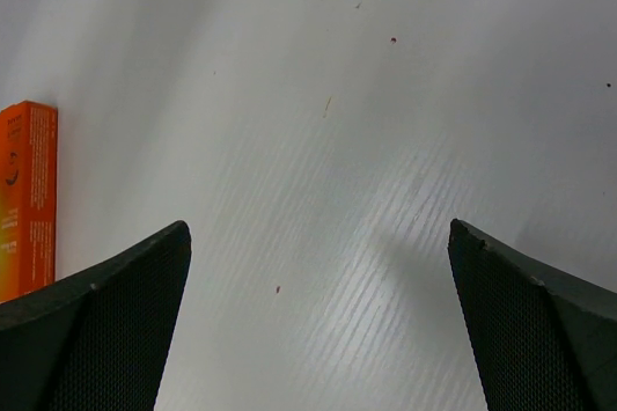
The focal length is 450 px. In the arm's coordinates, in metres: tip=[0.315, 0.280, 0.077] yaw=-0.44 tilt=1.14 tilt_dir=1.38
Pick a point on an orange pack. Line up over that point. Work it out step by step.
Orange pack: pixel (7, 159)
Where the gripper would land: (389, 243)
Gap right in the image: about -0.291 m
Gap up in the image: about 0.072 m
Image right, in the arm's axes = (cos(yaw), sin(yaw)) = (cos(-0.44), sin(-0.44)) = (0.905, -0.426)
Image up, in the arm's axes = (-sin(yaw), cos(yaw)) = (0.426, 0.905)
Move = gap right * image right + gap up * image up = -0.291 * (0.905, -0.426) + 0.072 * (0.426, 0.905) = (-0.233, 0.189) m
Goal = tip + move = (0.315, 0.280) + (-0.233, 0.189) = (0.082, 0.469) m
Length of the move = sqrt((-0.233)^2 + 0.189^2) = 0.300 m
Lined up before moving (within 0.02 m)? 0.300 >= 0.02, so no
